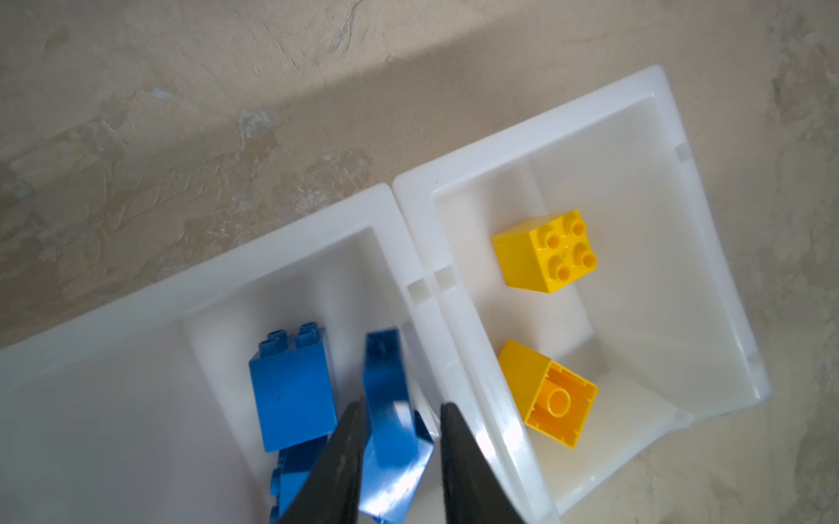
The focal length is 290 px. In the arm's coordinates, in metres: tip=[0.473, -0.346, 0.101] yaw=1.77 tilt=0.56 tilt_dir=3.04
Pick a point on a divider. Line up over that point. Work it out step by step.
Divider: at (422, 291)
Spot straight below the gripper: (393, 398)
Error right in the picture ≈ 0.006 m
Error up in the picture ≈ 0.040 m
Picture right, in the arm's axes = (cos(yaw), sin(yaw)) = (cos(1.77), sin(1.77)) = (-0.198, 0.980)
Picture up, in the arm's axes = (-sin(yaw), cos(yaw)) = (-0.980, -0.198)
Move = error right * picture right + error up * picture up = 0.006 * (-0.198, 0.980) + 0.040 * (-0.980, -0.198) = (-0.040, -0.002) m
New position = tip + move = (0.473, -0.346) + (-0.040, -0.002) = (0.433, -0.348) m
Length of the move = sqrt((-0.040)^2 + (-0.002)^2) = 0.040 m
Already lined up (within 0.02 m)? 0.040 >= 0.02, so no
